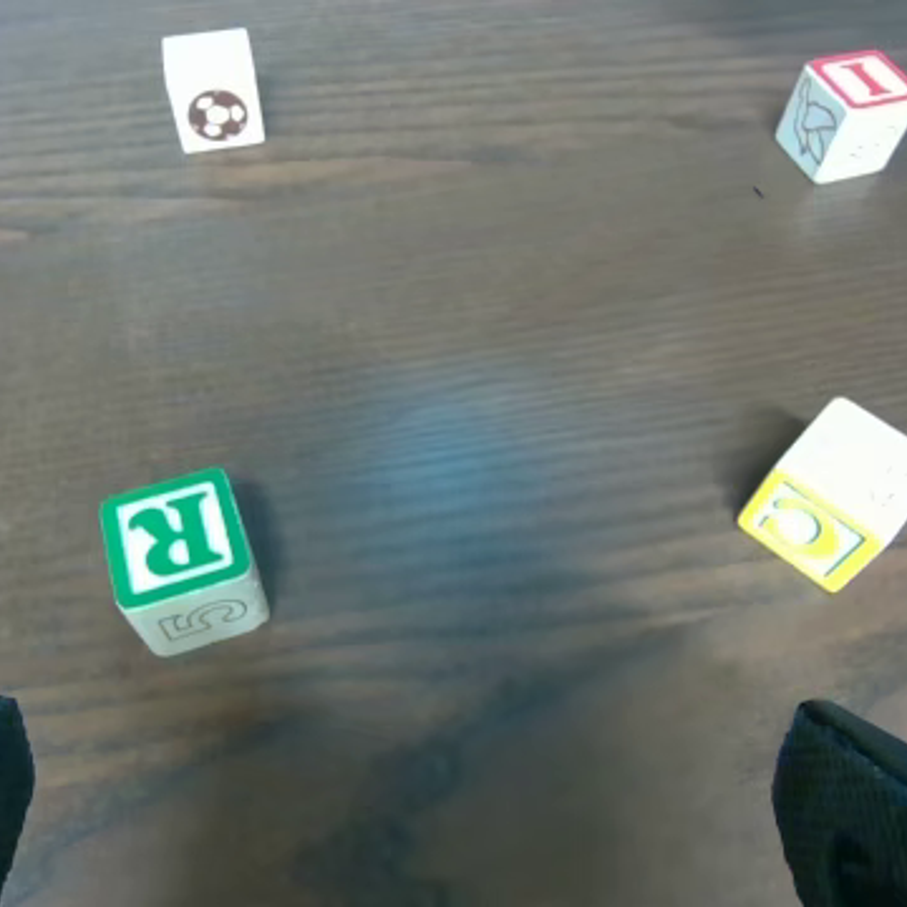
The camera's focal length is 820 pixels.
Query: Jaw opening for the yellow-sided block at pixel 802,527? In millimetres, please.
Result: It's about 29mm across.
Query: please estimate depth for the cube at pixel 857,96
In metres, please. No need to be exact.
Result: About 0.27m.
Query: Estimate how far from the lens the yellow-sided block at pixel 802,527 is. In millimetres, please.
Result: It's 200mm away.
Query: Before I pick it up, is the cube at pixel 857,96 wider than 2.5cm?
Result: Yes.
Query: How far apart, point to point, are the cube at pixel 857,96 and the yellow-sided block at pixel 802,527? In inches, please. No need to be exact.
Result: approx 6in
